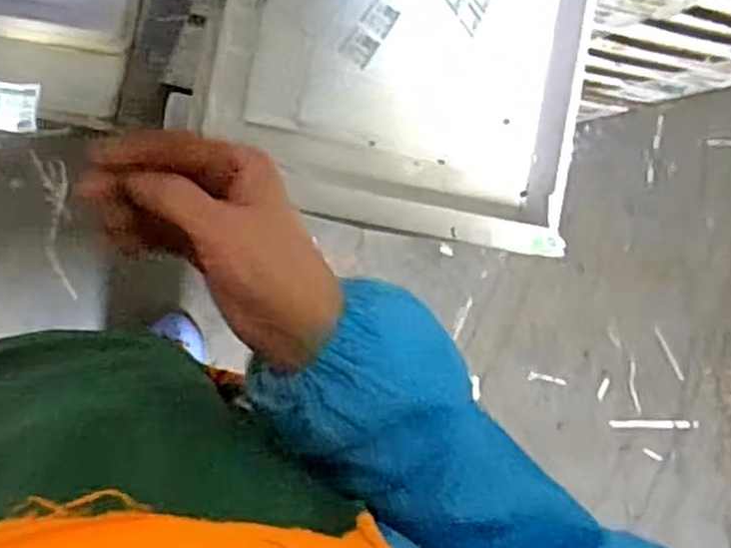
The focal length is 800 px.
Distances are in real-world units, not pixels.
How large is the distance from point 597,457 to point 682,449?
0.668 ft

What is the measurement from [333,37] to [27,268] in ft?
2.815

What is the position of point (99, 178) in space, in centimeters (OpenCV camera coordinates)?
(-12.9, -4.6, 37.2)

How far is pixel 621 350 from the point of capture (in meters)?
1.675

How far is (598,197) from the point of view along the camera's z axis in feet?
5.356

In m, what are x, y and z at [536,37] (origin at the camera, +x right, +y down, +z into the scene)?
(0.128, -0.182, 0.633)

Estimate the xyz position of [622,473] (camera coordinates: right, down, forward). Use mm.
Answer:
(494, 390, 1713)

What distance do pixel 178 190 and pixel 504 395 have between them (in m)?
1.248

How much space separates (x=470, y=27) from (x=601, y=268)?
112.1 centimetres

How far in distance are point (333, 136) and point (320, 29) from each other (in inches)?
3.03

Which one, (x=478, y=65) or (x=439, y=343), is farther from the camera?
(x=478, y=65)

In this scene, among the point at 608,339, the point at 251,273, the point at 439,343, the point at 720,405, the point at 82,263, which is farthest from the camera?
the point at 720,405

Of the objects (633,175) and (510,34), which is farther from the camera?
(633,175)

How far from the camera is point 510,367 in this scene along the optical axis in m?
1.535

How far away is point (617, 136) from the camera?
1623 mm

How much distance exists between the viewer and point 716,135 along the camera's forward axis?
1.738 meters

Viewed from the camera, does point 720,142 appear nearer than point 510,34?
No

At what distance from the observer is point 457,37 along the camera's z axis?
23.45 inches

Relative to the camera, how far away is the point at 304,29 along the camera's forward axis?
56.3cm

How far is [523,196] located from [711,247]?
1.284 m

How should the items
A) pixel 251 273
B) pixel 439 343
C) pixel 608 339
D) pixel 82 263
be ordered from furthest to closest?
1. pixel 608 339
2. pixel 82 263
3. pixel 439 343
4. pixel 251 273

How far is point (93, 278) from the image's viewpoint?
1.259 metres

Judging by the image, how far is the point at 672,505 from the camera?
69.46 inches
